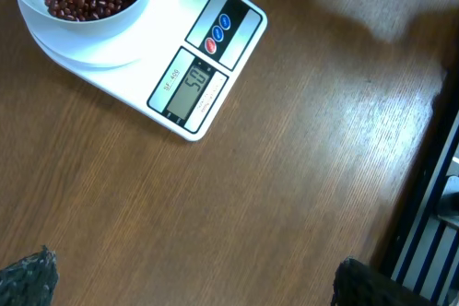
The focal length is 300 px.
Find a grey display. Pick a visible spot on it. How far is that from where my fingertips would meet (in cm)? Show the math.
Where the fingertips would meet: at (197, 272), depth ≈ 9.5 cm
Grey display: at (194, 81), depth ≈ 28.9 cm
Forward = object depth - fingertip depth = 28.9 - 9.5 = 19.4 cm
Right of the fingertips ≈ -0.5 cm
Down from the fingertips ≈ -11.6 cm
Straight-line distance = √(forward² + right² + down²) = √(19.4² + (-0.5)² + (-11.6)²) = 22.6 cm
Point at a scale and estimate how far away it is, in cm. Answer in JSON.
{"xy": [168, 64], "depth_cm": 28.4}
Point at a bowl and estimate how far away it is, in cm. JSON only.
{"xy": [112, 24], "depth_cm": 23.3}
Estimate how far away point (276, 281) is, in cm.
30.1
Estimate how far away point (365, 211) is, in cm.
31.4
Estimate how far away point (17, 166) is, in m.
0.289
